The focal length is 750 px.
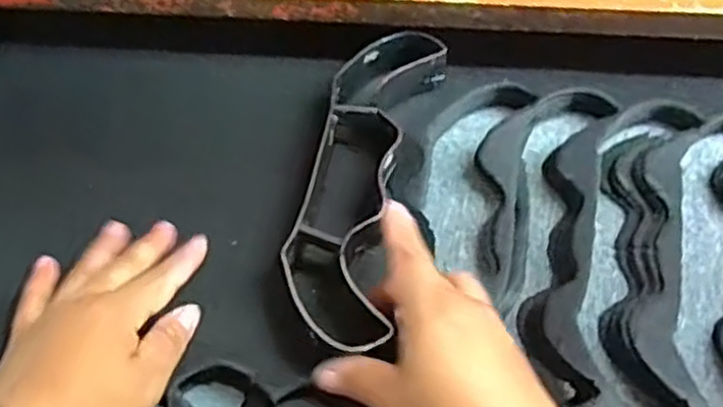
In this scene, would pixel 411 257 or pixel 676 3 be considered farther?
pixel 676 3

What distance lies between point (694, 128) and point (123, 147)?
38.9 cm

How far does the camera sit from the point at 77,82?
0.54 metres

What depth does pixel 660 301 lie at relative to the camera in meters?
0.44

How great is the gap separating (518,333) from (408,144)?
0.461 ft

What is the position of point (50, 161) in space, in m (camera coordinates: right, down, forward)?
(-0.207, -0.028, 0.499)

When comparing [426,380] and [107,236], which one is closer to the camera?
[426,380]

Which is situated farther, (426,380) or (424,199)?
(424,199)

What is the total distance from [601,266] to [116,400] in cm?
30.5

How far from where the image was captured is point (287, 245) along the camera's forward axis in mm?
434

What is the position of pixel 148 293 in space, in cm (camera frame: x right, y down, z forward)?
(-11.4, 4.8, 40.0)

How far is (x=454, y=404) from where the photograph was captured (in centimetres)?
33.2

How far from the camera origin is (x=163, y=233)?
0.46 m

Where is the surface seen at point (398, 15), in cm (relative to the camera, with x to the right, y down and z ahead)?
(2.5, -12.6, 50.1)

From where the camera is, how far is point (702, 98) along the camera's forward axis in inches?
20.45

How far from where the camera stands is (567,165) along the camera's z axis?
0.50 metres

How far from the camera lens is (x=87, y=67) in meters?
0.55

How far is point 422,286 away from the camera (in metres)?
0.37

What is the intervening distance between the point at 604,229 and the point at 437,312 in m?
0.19

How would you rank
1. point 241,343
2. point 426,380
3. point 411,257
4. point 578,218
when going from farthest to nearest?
point 578,218 → point 241,343 → point 411,257 → point 426,380

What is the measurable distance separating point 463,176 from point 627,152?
4.36 inches

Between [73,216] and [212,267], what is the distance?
0.331 feet

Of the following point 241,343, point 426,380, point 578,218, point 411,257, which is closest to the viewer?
point 426,380
